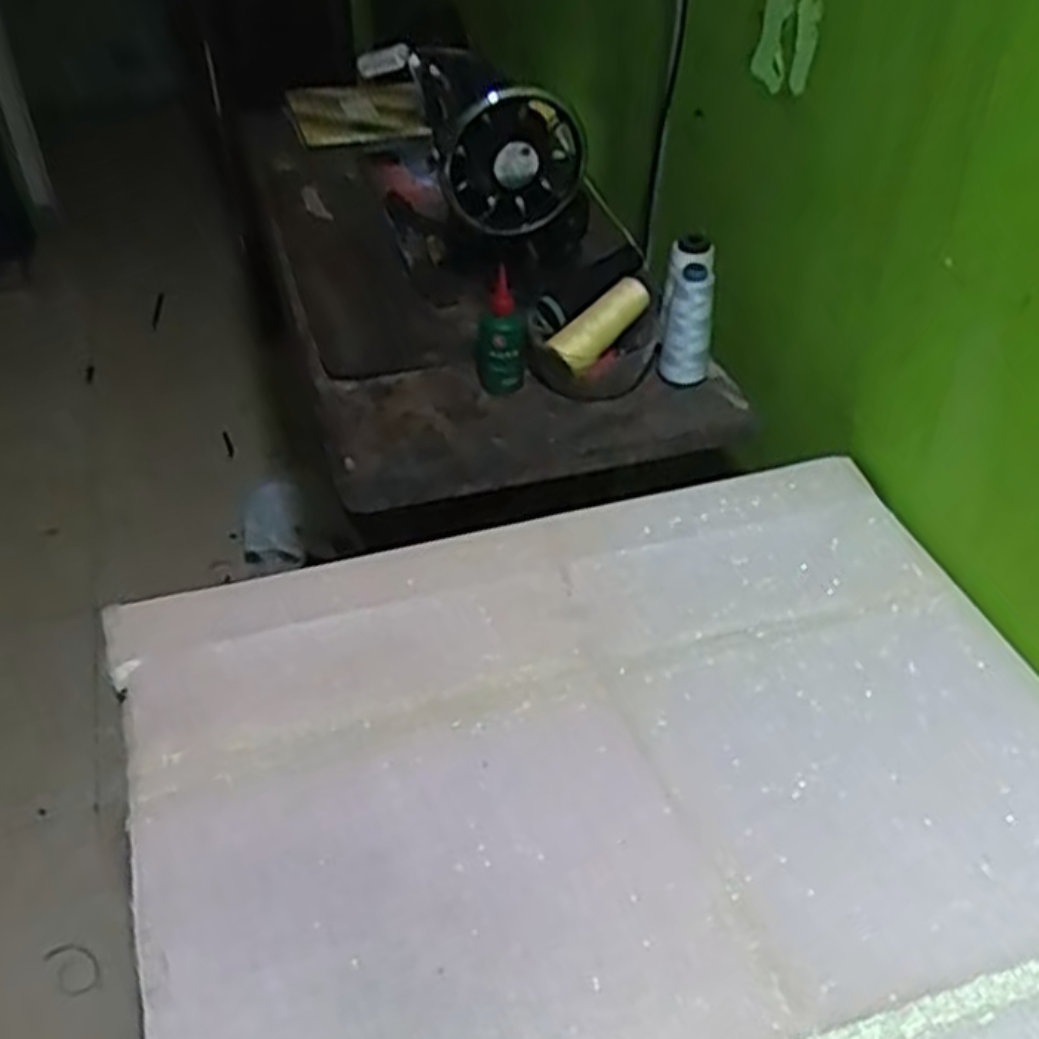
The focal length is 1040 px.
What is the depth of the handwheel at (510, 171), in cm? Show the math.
Opposite edges: (511, 85), (510, 238)
Real span ≈ 14.4 cm
Apparent span = √((511 − 510)² + (238 − 85)²) = 153 px
Depth = focal length × real span ÷ apparent span = 1040 × 14.4 ÷ 153 = 97.9 cm
